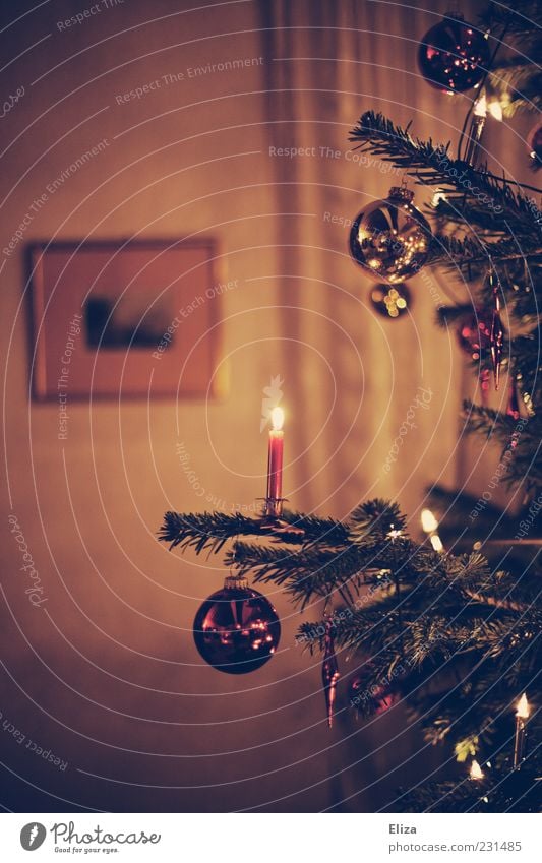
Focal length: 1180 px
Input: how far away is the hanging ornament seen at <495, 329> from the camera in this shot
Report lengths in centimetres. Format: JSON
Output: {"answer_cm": 86.9}
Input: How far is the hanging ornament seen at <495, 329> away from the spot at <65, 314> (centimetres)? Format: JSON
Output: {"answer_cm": 61.8}
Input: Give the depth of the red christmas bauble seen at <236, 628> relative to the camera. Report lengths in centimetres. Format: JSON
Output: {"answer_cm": 91.2}
